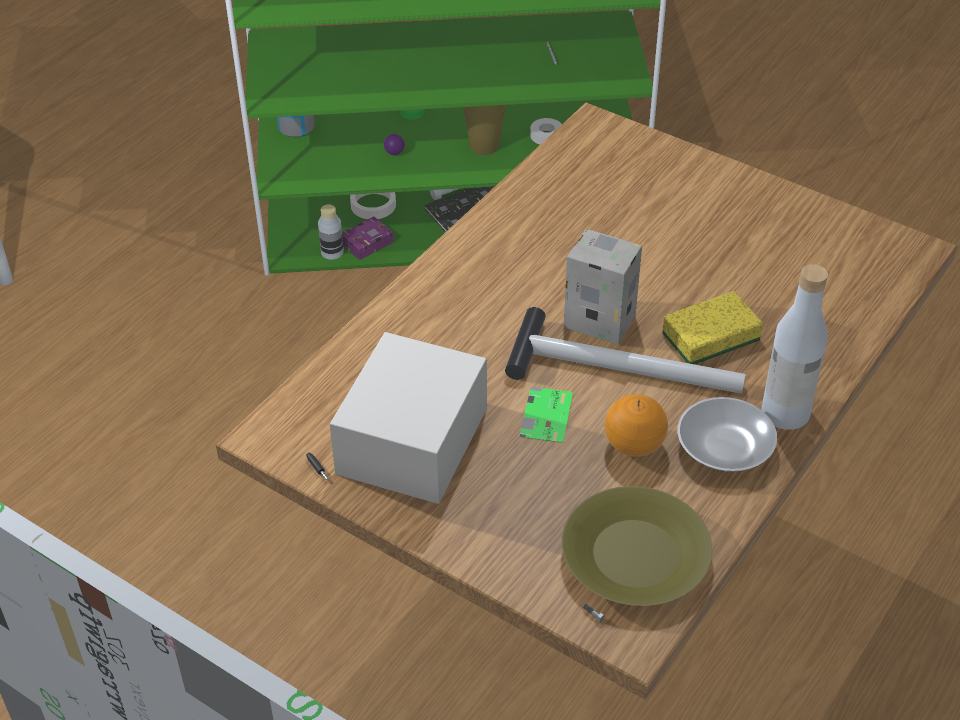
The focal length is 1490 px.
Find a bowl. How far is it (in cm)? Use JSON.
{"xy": [727, 434], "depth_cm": 182.4}
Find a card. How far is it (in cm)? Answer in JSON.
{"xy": [546, 414], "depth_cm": 185.3}
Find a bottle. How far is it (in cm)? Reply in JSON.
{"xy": [797, 354], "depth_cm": 174.4}
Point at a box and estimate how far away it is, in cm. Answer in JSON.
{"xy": [409, 417], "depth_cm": 172.9}
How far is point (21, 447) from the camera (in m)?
2.728
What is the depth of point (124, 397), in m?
2.815
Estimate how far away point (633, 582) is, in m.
1.668
